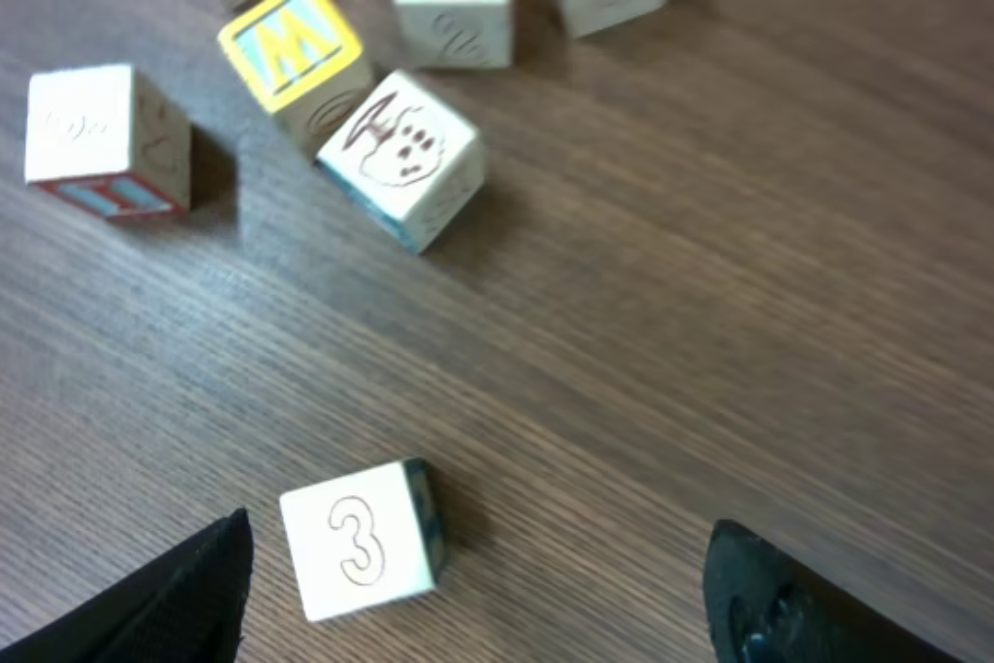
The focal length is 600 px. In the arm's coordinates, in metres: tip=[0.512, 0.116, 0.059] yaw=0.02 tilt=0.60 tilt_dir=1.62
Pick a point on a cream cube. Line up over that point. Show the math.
Cream cube: pixel (404, 153)
Going straight down, the gripper lands at: (485, 500)
Offset right in the image ≈ -0.020 m
Offset up in the image ≈ 0.086 m
Image right, in the arm's axes = (cos(yaw), sin(yaw)) = (cos(0.02), sin(0.02)) = (1.000, 0.020)
Image up, in the arm's axes = (-sin(yaw), cos(yaw)) = (-0.020, 1.000)
Move = offset right × image right + offset up × image up = -0.020 × (1.000, 0.020) + 0.086 × (-0.020, 1.000) = (-0.022, 0.086) m
Goal = tip + move = (0.512, 0.116) + (-0.022, 0.086) = (0.490, 0.202) m
Distance to move = √((-0.022)² + 0.086²) = 0.089 m
Lined up before the move (within 0.02 m)? 0.089 ≥ 0.02, so no
